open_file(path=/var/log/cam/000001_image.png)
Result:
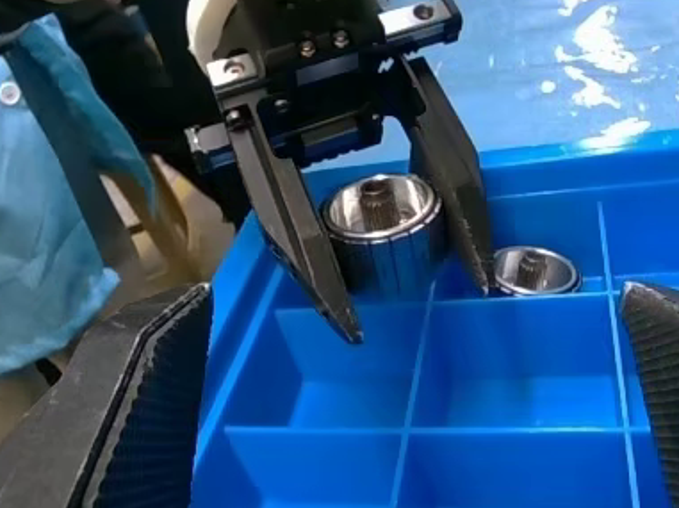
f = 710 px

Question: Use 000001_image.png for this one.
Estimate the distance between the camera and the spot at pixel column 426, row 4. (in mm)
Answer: 205

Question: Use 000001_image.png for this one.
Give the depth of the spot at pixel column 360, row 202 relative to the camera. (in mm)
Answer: 201

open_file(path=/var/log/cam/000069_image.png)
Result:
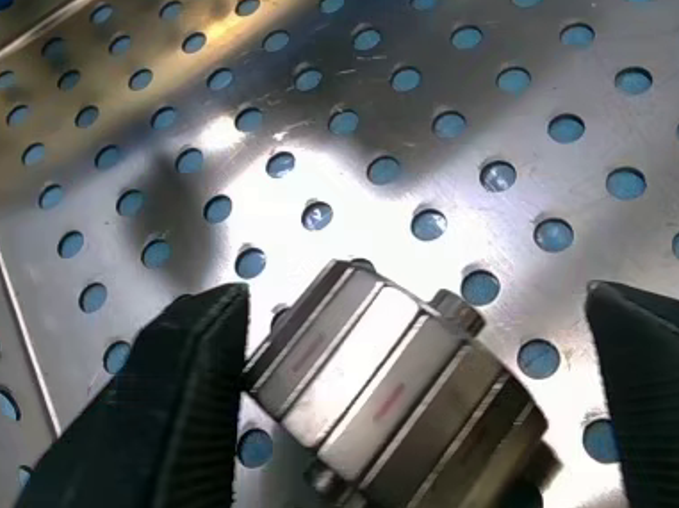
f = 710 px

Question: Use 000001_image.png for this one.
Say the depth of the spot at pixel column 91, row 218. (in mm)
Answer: 808

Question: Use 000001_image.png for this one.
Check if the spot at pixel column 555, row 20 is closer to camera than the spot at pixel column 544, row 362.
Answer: No.

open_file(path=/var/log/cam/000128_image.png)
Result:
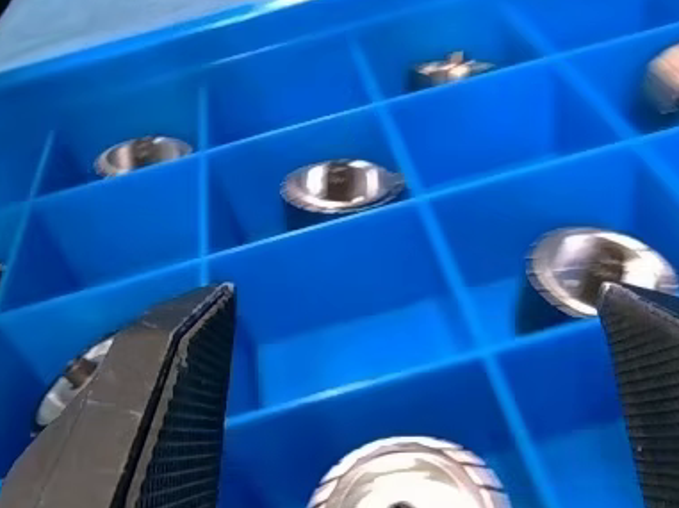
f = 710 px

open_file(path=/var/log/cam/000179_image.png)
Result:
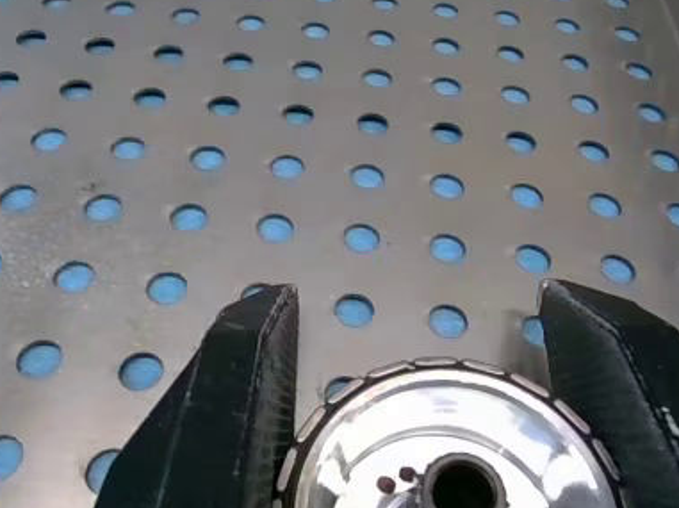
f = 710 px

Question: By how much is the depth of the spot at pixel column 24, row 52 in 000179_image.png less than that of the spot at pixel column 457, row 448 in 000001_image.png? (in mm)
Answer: 30

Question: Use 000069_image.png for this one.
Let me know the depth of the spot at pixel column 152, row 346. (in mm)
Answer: 79

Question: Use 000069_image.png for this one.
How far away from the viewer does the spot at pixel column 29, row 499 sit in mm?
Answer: 63

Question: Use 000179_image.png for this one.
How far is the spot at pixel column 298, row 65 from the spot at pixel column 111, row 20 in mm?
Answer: 49

